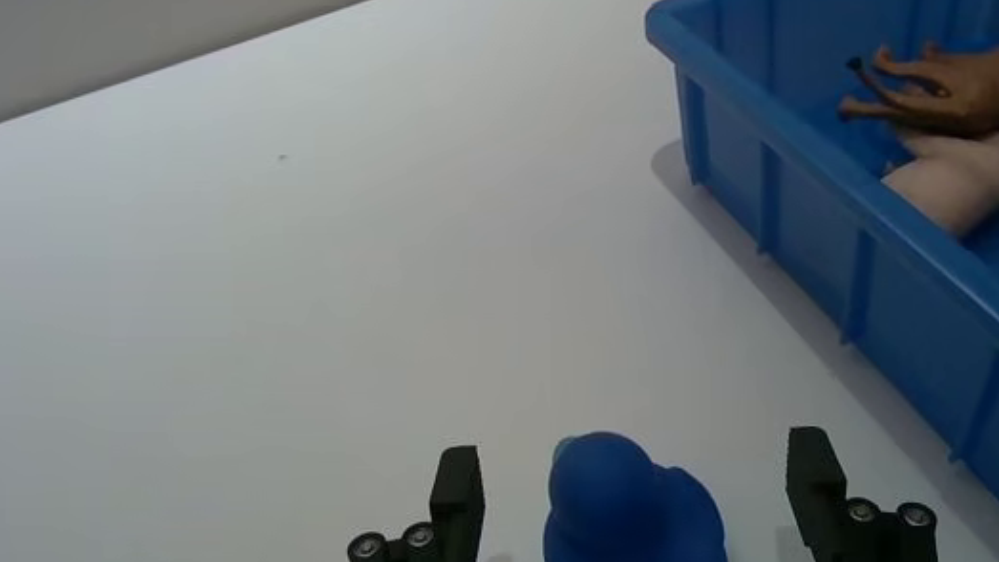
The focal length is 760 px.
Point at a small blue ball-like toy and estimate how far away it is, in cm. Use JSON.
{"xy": [633, 532], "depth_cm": 16.7}
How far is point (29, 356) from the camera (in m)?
0.28
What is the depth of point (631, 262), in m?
0.28
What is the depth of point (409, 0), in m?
0.45
